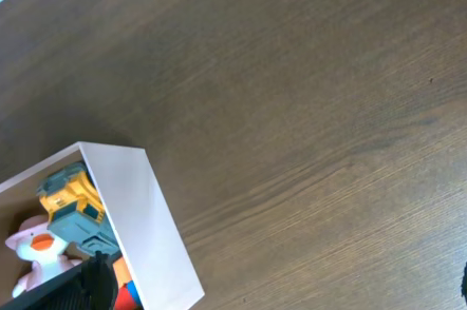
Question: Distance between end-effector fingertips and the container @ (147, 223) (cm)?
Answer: Approx. 28.7cm

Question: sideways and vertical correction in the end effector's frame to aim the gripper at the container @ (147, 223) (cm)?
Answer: Left 13.6cm / down 14.1cm

